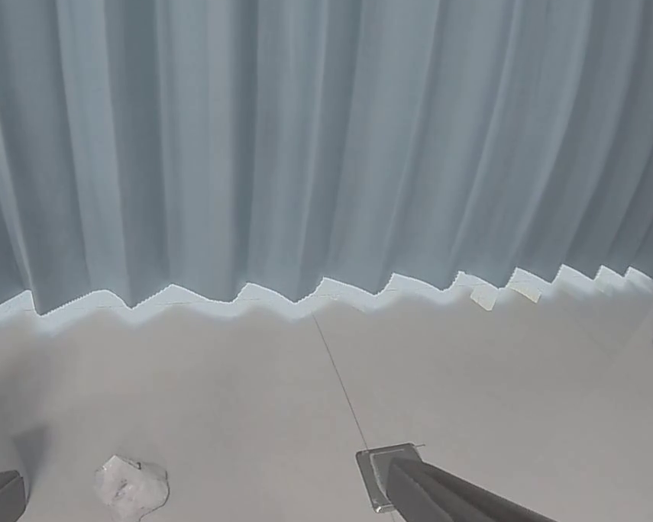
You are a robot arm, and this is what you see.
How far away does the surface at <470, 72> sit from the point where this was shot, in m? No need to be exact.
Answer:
The camera is 0.78m from the surface at <470, 72>.
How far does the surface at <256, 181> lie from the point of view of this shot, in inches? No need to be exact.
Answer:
About 32in from the camera.
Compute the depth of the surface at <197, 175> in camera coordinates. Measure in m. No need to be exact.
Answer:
0.76m from the camera.
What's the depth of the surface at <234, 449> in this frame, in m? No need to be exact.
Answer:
Close to 0.61m.
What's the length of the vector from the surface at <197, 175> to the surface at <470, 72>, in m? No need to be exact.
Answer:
Roughly 0.59m.
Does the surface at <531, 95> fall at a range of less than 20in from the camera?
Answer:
nope
